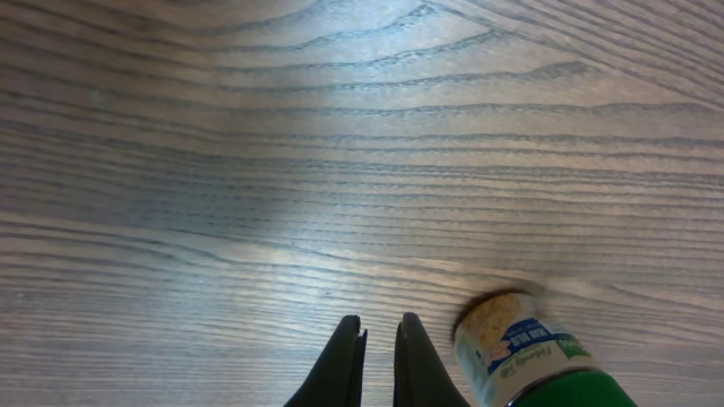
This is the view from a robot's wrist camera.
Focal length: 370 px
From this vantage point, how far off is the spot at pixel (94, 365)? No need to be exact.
8 in
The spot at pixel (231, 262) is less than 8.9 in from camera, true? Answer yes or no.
yes
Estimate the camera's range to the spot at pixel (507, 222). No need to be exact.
8 in
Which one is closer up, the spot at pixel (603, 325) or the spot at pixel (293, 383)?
the spot at pixel (293, 383)
